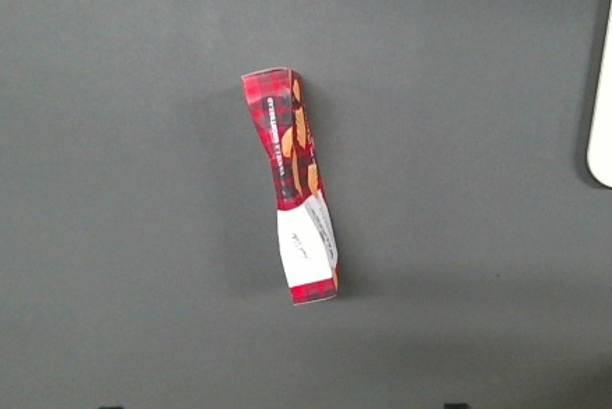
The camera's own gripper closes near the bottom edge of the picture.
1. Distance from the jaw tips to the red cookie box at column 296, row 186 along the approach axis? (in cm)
The along-axis distance from the fingertips to the red cookie box at column 296, row 186 works out to 33.2 centimetres.
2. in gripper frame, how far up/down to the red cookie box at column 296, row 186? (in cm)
For the arm to point straight at the red cookie box at column 296, row 186, its up/down shift in the end effector's frame is 4.1 centimetres up.
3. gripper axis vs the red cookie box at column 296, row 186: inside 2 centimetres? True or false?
false
